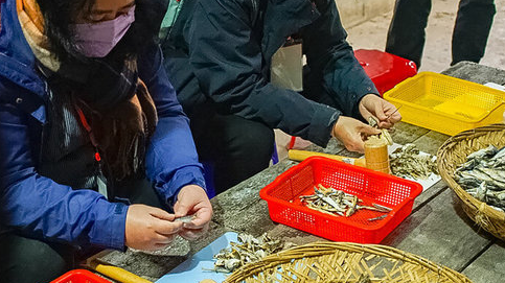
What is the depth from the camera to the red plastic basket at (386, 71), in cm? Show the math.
Edge pixels: (356, 49), (384, 93)
Actual size across the line of sight ≈ 27.2 cm
Size in pixels = √((384 - 356)² + (93 - 49)²) = 52 px
Focal length ≈ 770 px
Distance from the camera = focal length × actual size / size in pixels = 770 × 27.2 / 52 = 402.8 cm
